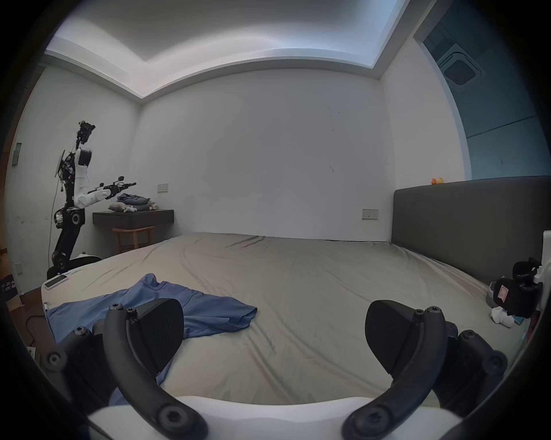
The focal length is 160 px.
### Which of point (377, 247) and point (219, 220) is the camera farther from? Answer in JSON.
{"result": "point (219, 220)"}

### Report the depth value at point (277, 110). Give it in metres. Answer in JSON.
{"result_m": 1.349}

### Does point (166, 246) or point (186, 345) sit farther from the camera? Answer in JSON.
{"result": "point (166, 246)"}

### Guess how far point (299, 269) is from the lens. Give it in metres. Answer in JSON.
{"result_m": 0.758}

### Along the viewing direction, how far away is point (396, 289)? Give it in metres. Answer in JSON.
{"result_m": 0.490}

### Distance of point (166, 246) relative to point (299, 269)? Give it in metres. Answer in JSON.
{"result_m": 0.907}

